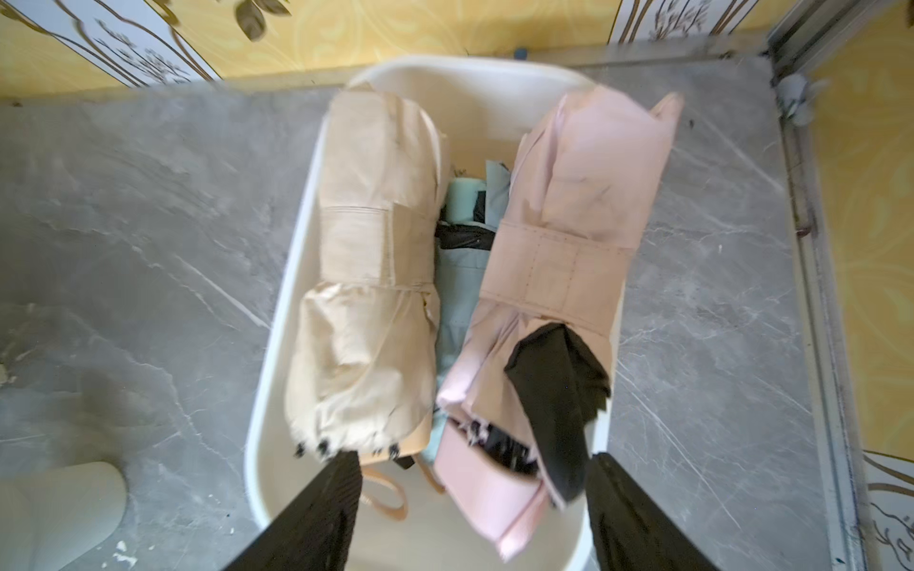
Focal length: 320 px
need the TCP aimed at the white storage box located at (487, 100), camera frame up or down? Up
